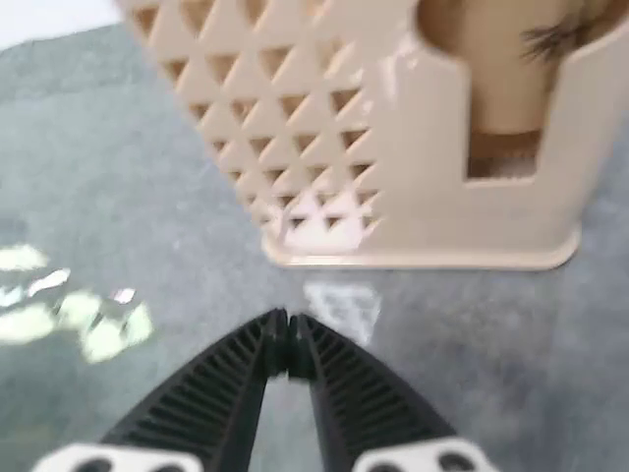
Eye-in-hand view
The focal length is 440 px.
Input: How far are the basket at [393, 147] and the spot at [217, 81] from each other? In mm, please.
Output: 58 millimetres.
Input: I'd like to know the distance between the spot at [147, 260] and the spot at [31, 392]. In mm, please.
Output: 82 millimetres.
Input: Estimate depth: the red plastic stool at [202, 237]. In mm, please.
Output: Not found.
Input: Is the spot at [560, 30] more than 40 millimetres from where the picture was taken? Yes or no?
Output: Yes.
